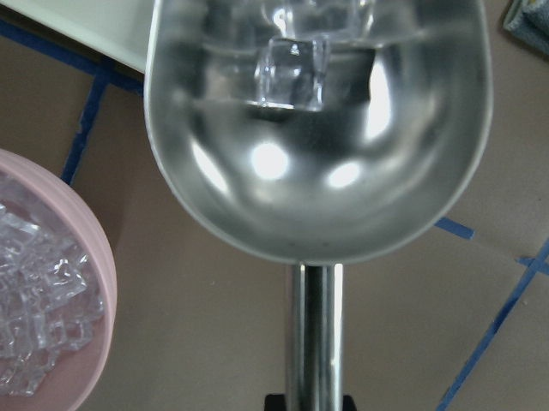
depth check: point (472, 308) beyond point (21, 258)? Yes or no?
Yes.

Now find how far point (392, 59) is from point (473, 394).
37.7 cm.

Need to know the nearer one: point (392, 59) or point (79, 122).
Point (392, 59).

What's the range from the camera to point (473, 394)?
39.1 cm.

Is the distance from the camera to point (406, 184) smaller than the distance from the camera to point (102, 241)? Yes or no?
Yes.

